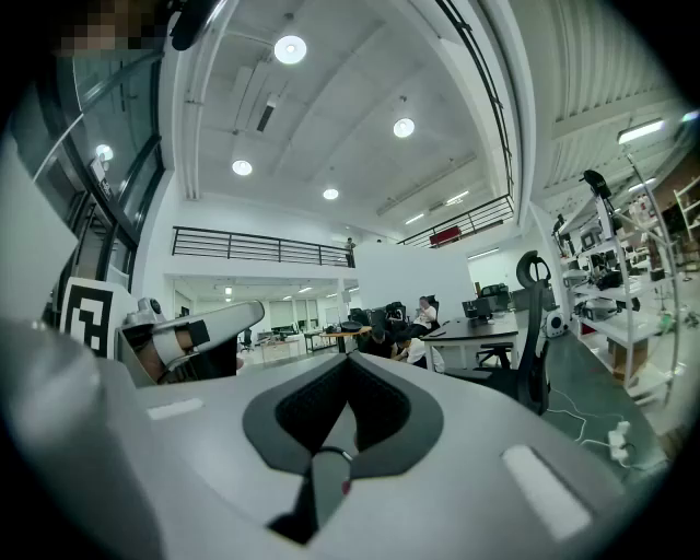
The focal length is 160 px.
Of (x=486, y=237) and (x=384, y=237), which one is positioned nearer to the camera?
(x=486, y=237)

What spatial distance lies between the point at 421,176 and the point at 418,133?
2.03 metres

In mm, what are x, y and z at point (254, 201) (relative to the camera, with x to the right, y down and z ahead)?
(-3226, -2448, 4794)

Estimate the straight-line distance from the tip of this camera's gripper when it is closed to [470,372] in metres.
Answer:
0.83

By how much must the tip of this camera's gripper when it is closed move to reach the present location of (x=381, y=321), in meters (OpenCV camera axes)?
(0.868, 1.259, 4.451)

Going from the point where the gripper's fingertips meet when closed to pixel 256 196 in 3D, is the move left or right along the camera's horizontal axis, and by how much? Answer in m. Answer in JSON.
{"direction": "left", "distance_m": 3.194}

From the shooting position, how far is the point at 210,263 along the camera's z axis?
3.48m

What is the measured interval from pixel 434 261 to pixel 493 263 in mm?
2614

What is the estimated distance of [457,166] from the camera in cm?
504.3

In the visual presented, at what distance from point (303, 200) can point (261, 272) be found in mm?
3334

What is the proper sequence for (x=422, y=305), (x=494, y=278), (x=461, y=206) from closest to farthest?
(x=422, y=305), (x=494, y=278), (x=461, y=206)

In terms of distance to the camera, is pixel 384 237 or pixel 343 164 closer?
pixel 343 164

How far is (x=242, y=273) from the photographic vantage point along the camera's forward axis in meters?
3.93

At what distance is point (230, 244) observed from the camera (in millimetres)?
3981

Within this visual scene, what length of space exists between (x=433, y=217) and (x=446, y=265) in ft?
17.69

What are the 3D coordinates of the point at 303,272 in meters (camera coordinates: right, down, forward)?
(-1.503, -0.067, 5.114)

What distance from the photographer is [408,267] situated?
471.0 centimetres

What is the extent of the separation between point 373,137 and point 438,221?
5.64 meters

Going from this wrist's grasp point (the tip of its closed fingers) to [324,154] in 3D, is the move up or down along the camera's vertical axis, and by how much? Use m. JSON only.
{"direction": "up", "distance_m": 3.940}

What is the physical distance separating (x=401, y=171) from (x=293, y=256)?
16.632 ft

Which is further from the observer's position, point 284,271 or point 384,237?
point 384,237

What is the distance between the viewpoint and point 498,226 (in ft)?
12.61

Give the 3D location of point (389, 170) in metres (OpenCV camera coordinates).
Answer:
(1.447, -3.896, 5.441)

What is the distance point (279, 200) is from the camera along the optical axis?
537.4 centimetres

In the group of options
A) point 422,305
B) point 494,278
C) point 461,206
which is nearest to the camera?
point 422,305

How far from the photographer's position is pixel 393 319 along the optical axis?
4194 mm

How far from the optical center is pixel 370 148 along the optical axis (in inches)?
177.23
